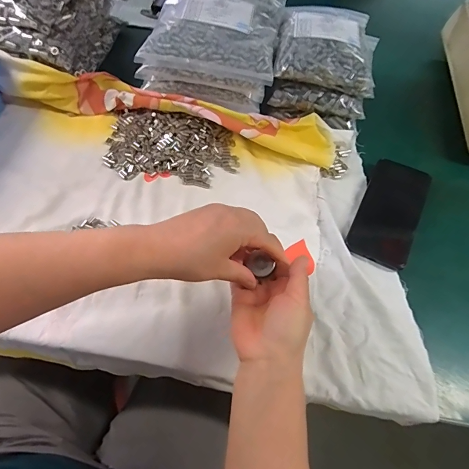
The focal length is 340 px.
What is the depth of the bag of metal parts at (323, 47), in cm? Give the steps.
Edges: (275, 53), (372, 53)
Actual span parallel to the image plane: about 14.6 cm
Apparent span = 372 - 275 = 97 px
Depth = focal length * actual span / apparent span = 340 * 14.6 / 97 = 51.2 cm
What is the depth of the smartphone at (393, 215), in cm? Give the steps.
Edges: (406, 165), (371, 261)
Actual span parallel to the image plane: about 13.6 cm
Apparent span = sqrt((406 - 371)^2 + (261 - 165)^2) = 102 px
Depth = focal length * actual span / apparent span = 340 * 13.6 / 102 = 45.3 cm
